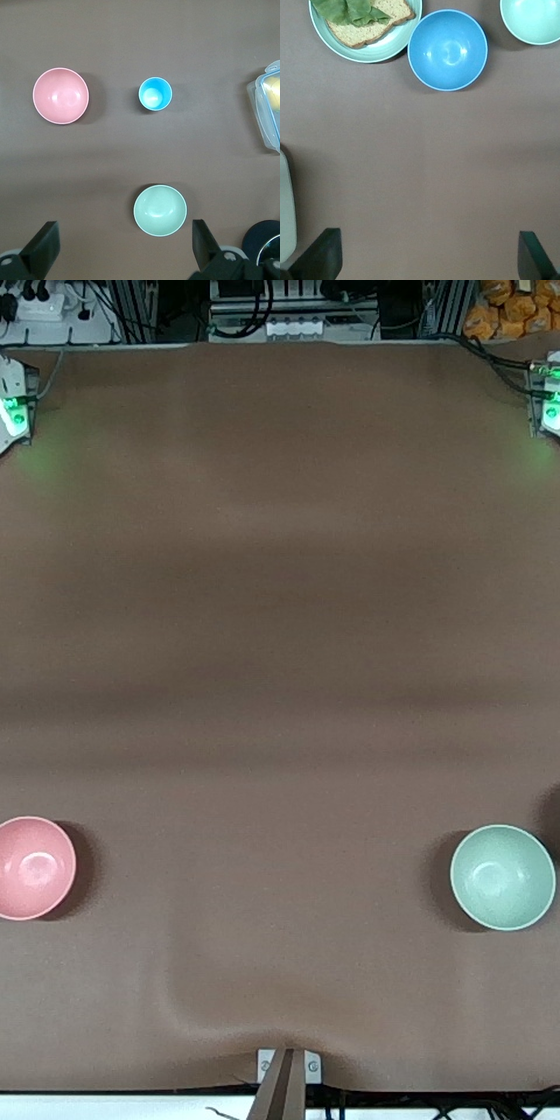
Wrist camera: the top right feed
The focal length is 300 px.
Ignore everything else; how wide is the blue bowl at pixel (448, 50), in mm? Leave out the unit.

135

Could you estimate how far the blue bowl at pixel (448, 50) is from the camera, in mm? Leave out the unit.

557

